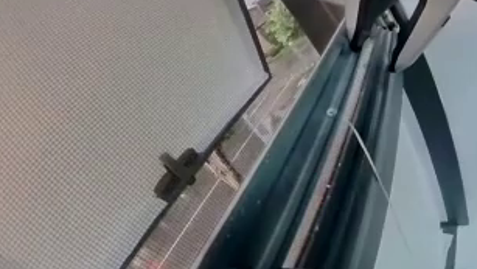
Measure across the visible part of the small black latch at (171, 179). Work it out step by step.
True size: about 11.2 cm
Edges: (162, 198), (187, 149)
Size in pixels = sqrt((187 - 162)^2 + (198 - 149)^2) = 55 px
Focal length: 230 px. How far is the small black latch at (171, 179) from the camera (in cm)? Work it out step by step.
Depth = focal length * true size / size in pixels = 230 * 11.2 / 55 = 46.8 cm
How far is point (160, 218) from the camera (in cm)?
42.9
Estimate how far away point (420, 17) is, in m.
0.17
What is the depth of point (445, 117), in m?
0.55
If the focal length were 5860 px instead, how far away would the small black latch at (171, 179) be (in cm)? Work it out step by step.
Depth = focal length * true size / size in pixels = 5860 * 11.2 / 55 = 1193.3 cm
